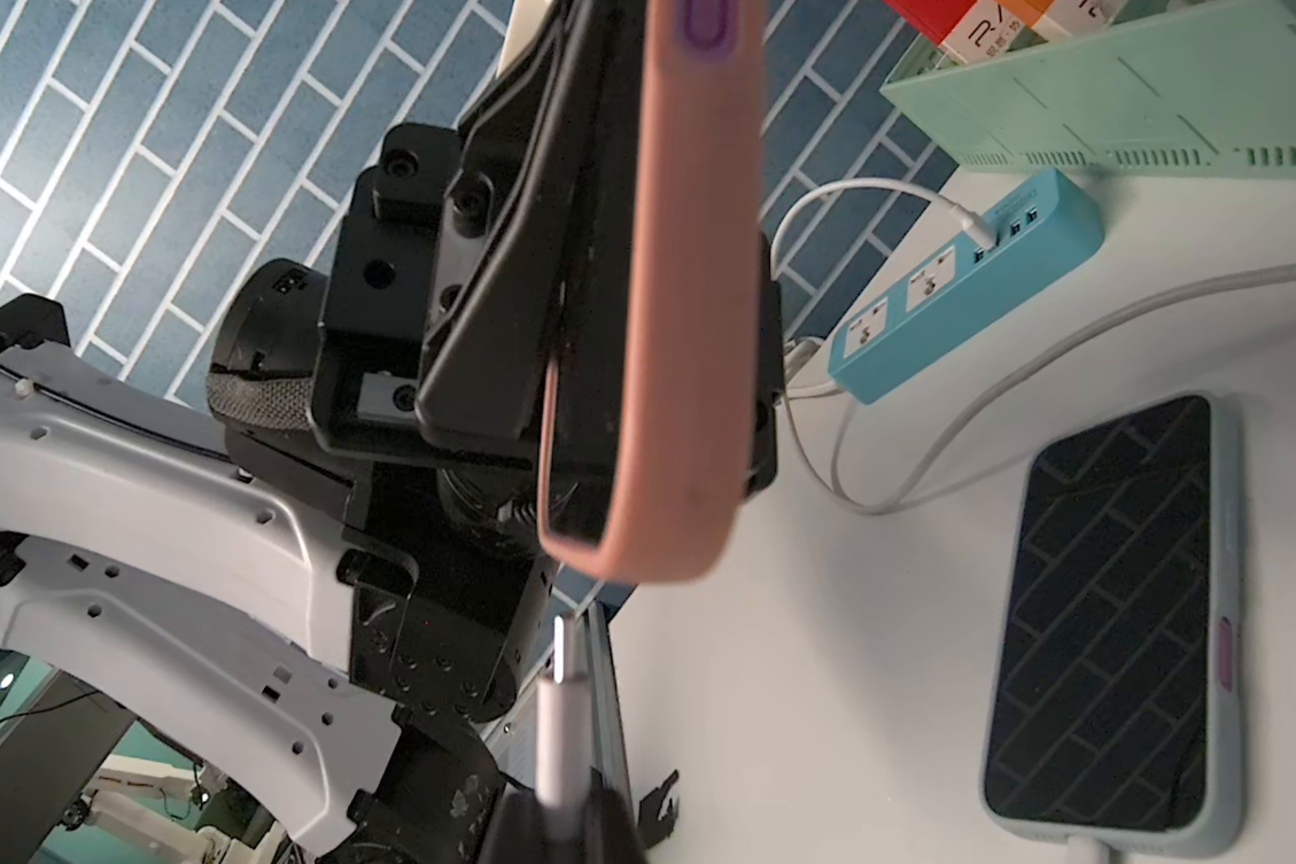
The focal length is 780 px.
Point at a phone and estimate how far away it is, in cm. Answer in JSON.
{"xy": [1118, 715], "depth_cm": 23.0}
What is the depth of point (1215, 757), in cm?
20.4
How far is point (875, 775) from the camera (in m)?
0.307
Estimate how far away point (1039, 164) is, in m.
0.458
